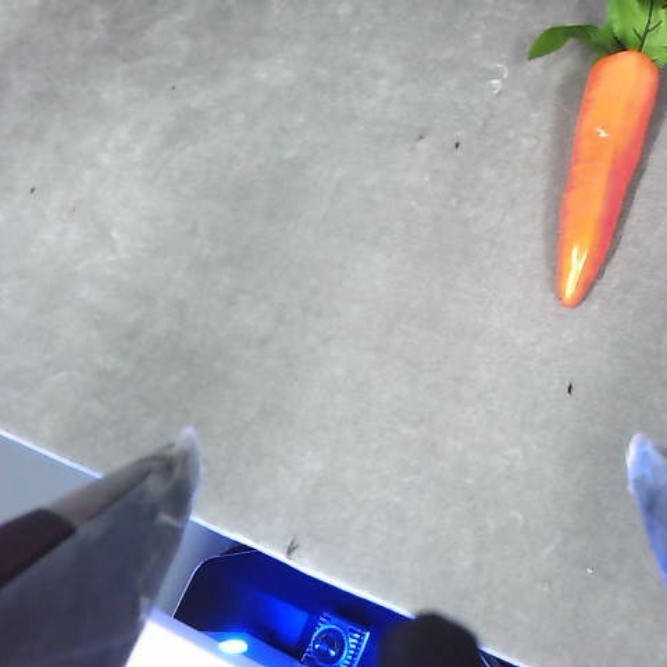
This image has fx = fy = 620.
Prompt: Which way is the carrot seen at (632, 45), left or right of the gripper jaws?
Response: right

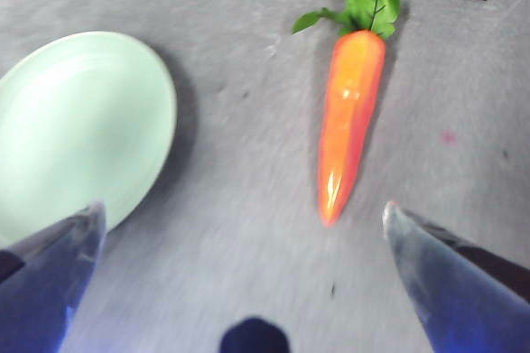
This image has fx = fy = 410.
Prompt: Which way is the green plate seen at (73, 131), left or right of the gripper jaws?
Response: left

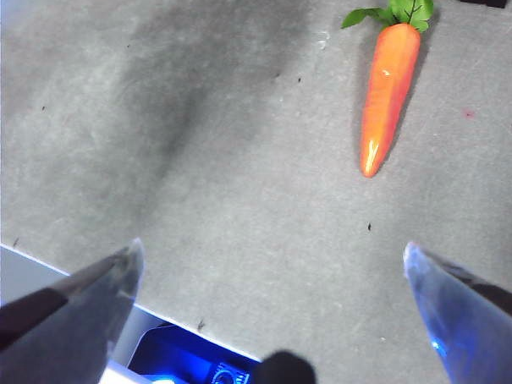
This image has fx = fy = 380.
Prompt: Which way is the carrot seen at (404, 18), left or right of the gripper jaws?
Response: right

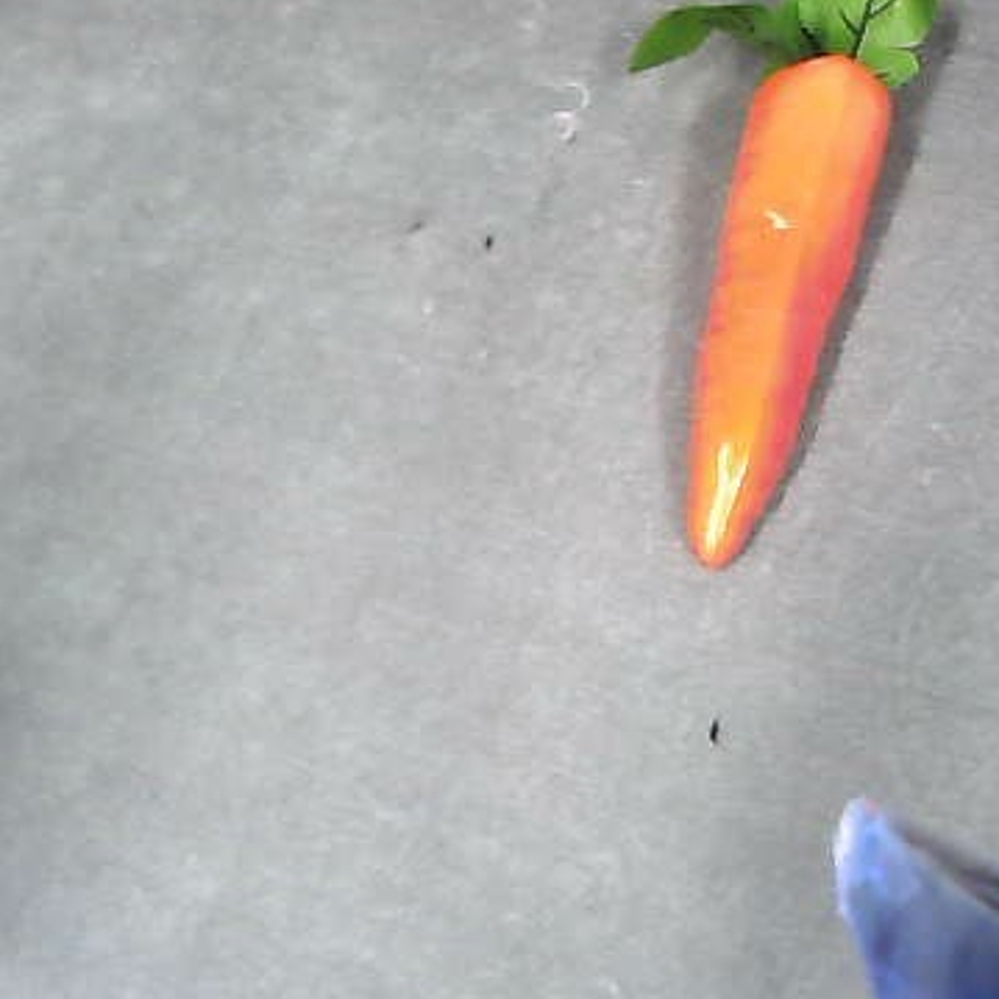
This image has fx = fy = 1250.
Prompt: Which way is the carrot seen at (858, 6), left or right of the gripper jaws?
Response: right

